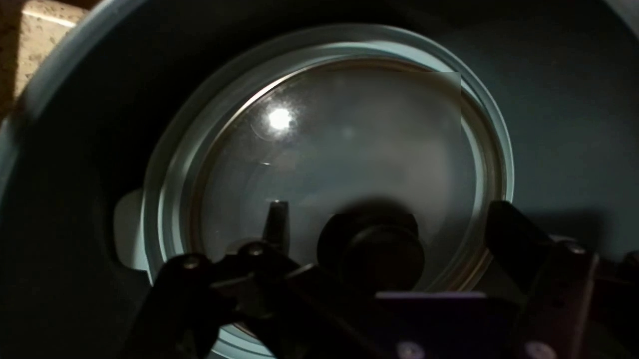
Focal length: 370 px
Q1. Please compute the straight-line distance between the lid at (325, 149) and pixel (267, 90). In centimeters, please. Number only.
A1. 4.1

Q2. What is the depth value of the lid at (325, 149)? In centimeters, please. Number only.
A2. 18.8

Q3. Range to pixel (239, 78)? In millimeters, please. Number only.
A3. 170

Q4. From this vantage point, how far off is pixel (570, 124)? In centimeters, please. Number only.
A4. 19.6

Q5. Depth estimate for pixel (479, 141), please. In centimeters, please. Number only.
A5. 20.9

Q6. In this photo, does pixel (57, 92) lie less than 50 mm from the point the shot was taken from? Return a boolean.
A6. False

